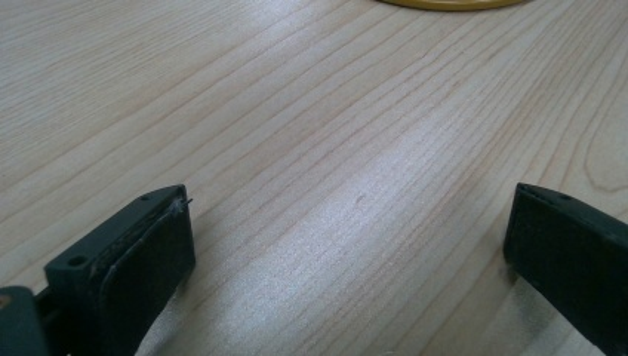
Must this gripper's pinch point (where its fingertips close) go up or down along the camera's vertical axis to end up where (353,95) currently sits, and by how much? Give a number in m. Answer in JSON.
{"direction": "up", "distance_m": 0.037}

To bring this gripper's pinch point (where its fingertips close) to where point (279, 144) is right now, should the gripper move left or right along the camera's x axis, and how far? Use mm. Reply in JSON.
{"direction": "left", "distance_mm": 22}

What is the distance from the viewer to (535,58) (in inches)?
5.00

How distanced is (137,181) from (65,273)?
60mm

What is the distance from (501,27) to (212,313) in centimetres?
15.5

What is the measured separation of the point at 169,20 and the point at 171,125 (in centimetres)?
5.7

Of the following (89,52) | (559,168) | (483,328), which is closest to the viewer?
(483,328)

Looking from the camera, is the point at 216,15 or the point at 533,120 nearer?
the point at 533,120

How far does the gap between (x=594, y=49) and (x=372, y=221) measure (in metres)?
0.120

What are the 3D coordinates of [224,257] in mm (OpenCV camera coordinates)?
(-26, 23, 94)

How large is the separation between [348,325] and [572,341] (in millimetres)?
57

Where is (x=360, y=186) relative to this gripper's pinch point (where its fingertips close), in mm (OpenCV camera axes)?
(5, -4, -9)

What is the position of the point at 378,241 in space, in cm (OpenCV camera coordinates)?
(2.0, 1.9, 9.6)

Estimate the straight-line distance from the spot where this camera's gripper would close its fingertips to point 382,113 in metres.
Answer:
0.033

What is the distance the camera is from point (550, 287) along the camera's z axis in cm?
7.0

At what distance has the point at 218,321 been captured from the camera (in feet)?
0.283

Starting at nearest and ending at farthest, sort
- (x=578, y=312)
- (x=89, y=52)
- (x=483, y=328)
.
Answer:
(x=578, y=312), (x=483, y=328), (x=89, y=52)

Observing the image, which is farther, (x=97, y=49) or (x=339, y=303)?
(x=97, y=49)

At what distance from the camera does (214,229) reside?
98 millimetres

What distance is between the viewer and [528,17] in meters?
0.137

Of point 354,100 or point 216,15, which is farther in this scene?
point 216,15

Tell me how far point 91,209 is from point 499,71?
154 mm

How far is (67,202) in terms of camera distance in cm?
10.2

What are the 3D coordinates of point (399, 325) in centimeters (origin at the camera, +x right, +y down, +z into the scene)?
(2.3, 4.0, 8.5)

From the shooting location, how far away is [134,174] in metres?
0.106

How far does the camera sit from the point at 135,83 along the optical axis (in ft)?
0.406

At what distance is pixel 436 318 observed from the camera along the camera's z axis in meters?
0.086
